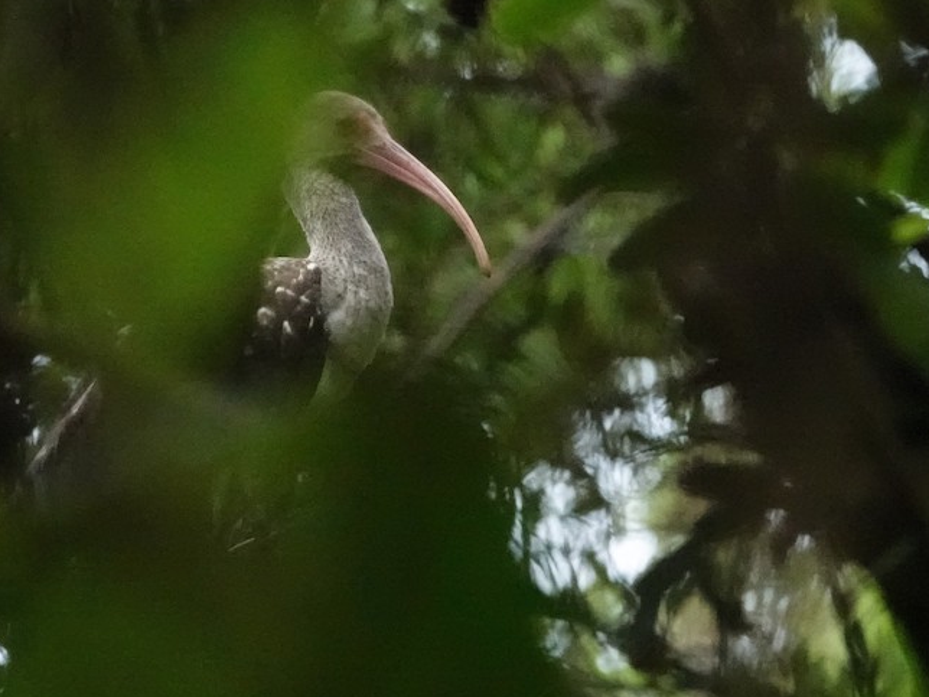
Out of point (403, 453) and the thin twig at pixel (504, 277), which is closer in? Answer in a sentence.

Point (403, 453) is closer to the camera.

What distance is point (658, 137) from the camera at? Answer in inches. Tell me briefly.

Estimated at 63.7 inches.

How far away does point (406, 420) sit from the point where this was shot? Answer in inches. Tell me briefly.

39.3 inches from the camera.

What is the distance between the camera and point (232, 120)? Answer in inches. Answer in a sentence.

It's 40.5 inches away.

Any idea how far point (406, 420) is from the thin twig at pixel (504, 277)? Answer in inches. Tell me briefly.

Roughly 41.0 inches in a straight line.

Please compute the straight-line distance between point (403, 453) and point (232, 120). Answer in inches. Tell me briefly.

approx 6.4 inches

